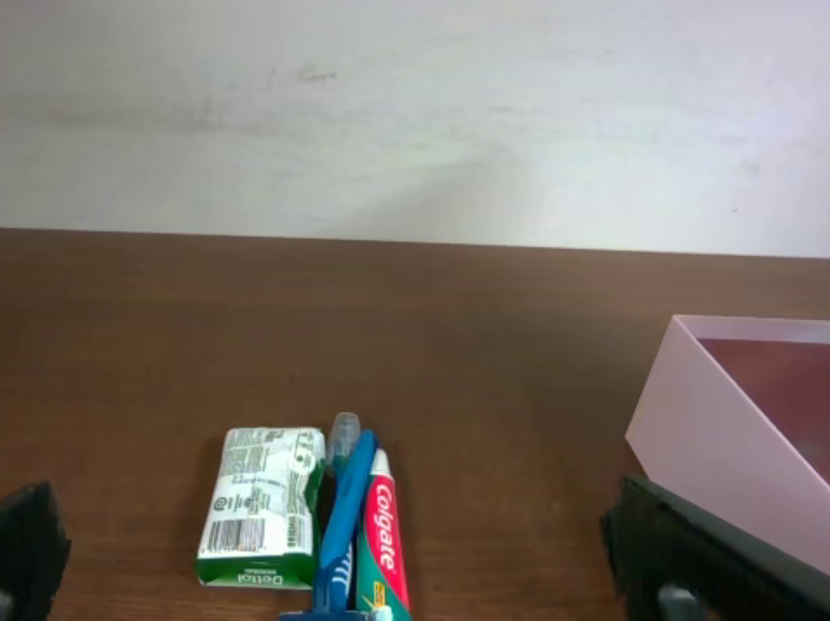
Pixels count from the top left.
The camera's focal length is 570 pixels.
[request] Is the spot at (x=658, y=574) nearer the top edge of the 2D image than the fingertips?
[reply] no
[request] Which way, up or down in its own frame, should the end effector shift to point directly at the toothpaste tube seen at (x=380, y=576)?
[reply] down
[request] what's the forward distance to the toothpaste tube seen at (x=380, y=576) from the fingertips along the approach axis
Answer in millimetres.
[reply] 102
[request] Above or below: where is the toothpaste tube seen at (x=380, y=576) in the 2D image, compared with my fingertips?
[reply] below
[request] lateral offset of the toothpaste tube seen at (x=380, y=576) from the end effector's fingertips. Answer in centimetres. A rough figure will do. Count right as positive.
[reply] 2
